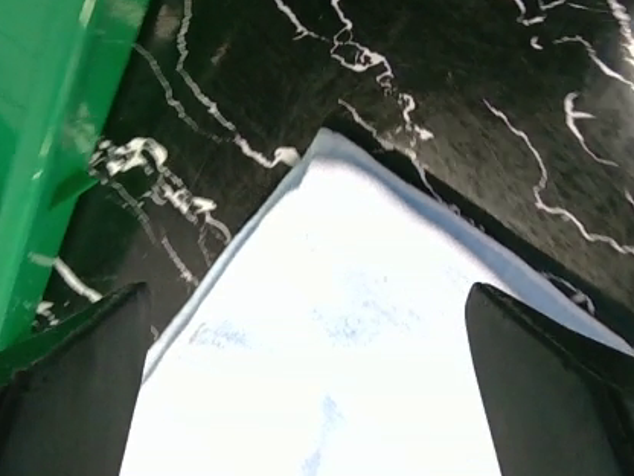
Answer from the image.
How much distance lies between point (208, 278) and point (221, 170), point to point, in mm? Digits only.
57
is point (543, 40) behind point (208, 278) depth-wise
Return a boolean.
false
depth from camera for point (410, 191)
Measure in mm. Digits only.
215
Any idea how far point (243, 331) is from point (579, 321), in mm? Digits only.
146
Please tell me the depth of point (579, 321) as seen from the camera. Measure in mm. Digits only.
215
How far back from the lens is point (243, 331), in mm? Digits only.
282
What's the depth of point (304, 459) in this frame, in mm? Digits only.
320
What is the Euclidean distance between point (543, 40) and point (410, 191), in mm? Digits only.
67
